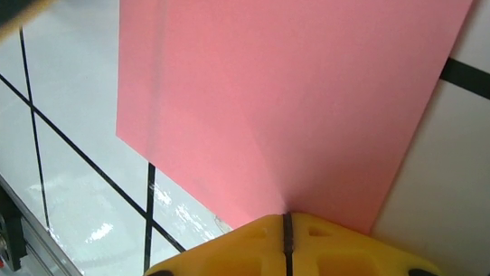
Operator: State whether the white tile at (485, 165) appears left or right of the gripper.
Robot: Right
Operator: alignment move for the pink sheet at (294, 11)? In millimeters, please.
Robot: Right by 0mm / up by 56mm
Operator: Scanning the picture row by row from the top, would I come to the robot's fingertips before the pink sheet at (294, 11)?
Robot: No
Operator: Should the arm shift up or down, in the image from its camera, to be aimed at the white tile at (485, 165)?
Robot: Up
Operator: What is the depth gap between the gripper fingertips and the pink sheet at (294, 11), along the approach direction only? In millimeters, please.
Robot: 8mm
